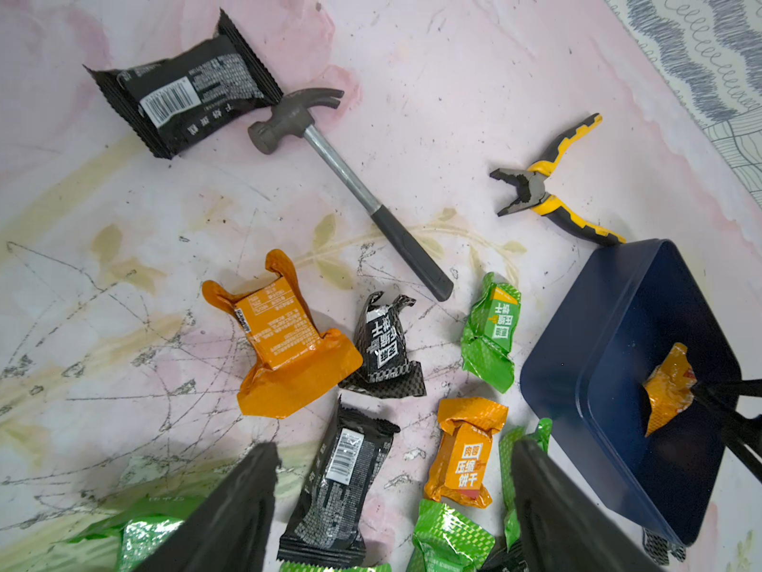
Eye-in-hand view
I need to move sideways to line up with the green cookie packet at pixel x=492, y=322, and the move is seventy-four millimetres right.
Depth-wise, along the approach, the black packet at pixel x=177, y=98 lies in front of the fingers by one hundred twenty-five millimetres.
In this image, the hammer sits on the gripper's left.
Depth-wise, along the approach, the pliers lies in front of the fingers by two hundred twenty millimetres.
Counting only the direction the gripper points, the green cookie packet at pixel x=492, y=322 is ahead of the jaw tips by one hundred forty-one millimetres.
